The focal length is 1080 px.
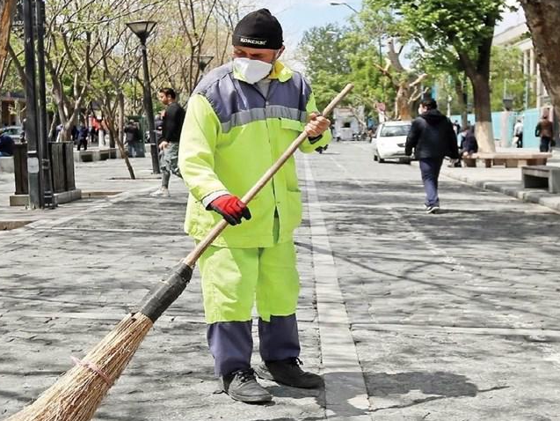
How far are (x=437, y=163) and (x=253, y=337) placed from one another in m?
10.0

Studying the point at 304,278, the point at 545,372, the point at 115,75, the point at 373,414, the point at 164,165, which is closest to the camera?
the point at 373,414

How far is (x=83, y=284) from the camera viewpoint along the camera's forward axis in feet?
27.9

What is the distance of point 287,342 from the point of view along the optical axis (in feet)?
17.0

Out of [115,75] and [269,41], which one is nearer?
[269,41]

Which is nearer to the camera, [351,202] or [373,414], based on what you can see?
[373,414]

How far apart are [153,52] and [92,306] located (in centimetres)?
4220

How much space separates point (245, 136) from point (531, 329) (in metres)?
2.76

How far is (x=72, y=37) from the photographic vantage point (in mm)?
31343

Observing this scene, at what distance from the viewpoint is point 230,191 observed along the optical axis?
5.08 m

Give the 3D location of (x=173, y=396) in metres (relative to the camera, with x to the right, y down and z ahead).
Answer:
(-0.50, 0.87, 5.05)

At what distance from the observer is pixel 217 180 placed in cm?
480

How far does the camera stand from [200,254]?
4.63 meters

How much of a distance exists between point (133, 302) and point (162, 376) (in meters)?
2.31

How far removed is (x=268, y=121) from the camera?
201 inches

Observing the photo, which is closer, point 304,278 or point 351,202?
point 304,278

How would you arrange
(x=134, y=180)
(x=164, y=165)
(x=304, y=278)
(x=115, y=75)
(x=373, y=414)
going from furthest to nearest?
(x=115, y=75) > (x=134, y=180) > (x=164, y=165) > (x=304, y=278) > (x=373, y=414)

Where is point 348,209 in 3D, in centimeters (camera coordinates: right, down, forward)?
(106, -2, 1673)

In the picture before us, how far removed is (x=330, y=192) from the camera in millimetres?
21047

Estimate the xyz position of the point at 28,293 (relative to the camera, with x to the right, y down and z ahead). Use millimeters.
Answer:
(-1890, 625, 8056)

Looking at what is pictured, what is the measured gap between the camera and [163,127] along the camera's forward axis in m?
16.3

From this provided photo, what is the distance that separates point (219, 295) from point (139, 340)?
57 cm

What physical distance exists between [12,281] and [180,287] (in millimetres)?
4436
